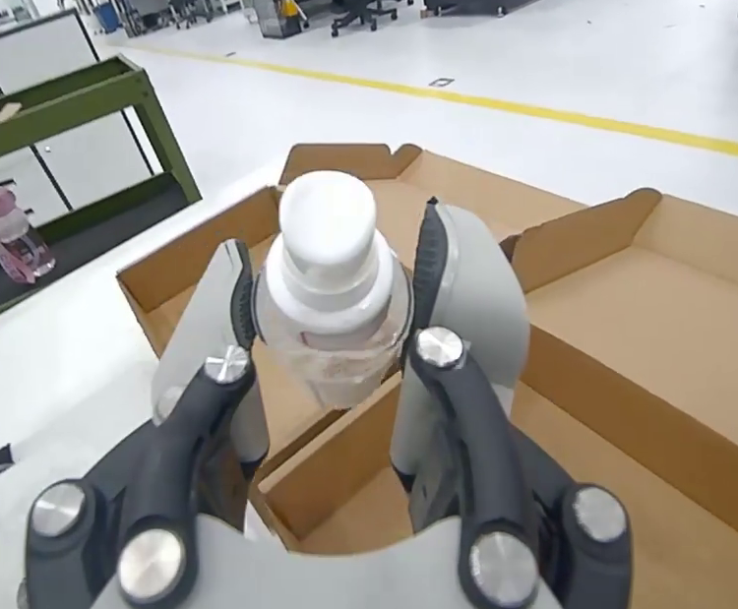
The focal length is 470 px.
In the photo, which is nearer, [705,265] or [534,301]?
[534,301]

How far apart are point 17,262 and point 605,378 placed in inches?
45.98

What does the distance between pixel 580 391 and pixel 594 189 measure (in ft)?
4.624

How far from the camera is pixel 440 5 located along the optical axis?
3.301 m

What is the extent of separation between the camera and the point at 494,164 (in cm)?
176.6

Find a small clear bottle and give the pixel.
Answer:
(328, 308)

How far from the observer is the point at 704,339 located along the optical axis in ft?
1.086

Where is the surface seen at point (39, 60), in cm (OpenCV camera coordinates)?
(-116.8, -84.9, 146.7)

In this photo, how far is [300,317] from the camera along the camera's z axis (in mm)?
95

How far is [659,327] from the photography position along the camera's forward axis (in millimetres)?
341

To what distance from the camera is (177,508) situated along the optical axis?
0.220ft

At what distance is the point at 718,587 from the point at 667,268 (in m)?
0.251

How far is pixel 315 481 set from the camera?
319mm

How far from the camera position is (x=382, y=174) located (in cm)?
65.2

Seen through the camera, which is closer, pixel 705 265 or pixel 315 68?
pixel 705 265

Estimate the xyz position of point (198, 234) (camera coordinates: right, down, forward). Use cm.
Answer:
(-20.3, -8.0, 53.2)

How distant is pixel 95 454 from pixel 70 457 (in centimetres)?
1.8

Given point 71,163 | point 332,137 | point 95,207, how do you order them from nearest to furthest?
1. point 95,207
2. point 71,163
3. point 332,137
